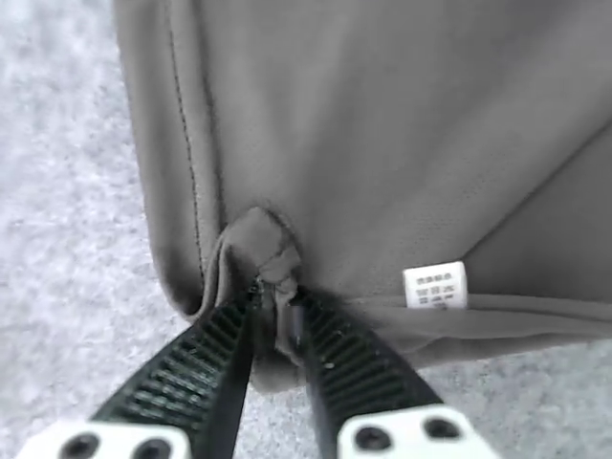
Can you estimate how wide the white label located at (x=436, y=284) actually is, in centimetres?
about 1.7cm

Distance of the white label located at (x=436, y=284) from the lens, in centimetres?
about 11.9cm

